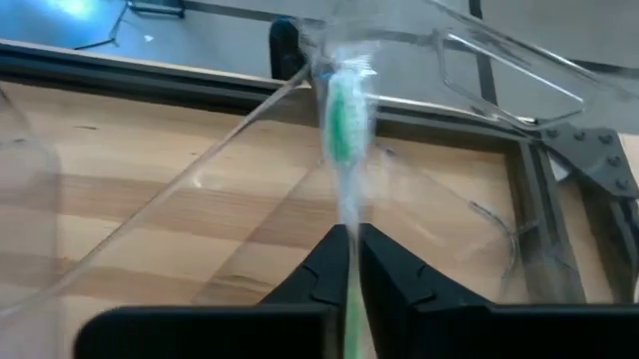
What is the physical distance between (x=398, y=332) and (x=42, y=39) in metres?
2.076

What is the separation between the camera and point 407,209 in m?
0.206

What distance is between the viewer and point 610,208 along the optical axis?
210 millimetres

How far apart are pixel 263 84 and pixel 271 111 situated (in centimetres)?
2.1

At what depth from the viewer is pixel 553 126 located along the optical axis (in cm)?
23.6

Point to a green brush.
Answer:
(344, 124)

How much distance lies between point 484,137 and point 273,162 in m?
0.152

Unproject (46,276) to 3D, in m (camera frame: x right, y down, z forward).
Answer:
(-0.156, 0.054, 0.178)

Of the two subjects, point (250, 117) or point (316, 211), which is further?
point (250, 117)

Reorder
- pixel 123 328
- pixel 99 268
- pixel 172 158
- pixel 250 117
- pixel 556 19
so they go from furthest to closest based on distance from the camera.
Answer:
1. pixel 556 19
2. pixel 250 117
3. pixel 172 158
4. pixel 99 268
5. pixel 123 328

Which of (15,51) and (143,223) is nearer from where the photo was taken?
(143,223)

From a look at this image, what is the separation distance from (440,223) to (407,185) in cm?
3.2

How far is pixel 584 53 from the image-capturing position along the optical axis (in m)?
1.831

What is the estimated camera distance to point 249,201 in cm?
21.1

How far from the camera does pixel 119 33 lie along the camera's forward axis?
155.3 centimetres

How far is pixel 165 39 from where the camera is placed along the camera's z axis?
156.3cm

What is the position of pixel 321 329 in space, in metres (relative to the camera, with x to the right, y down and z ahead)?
(-0.001, 0.016, 0.035)

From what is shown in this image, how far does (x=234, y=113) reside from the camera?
24.5 centimetres
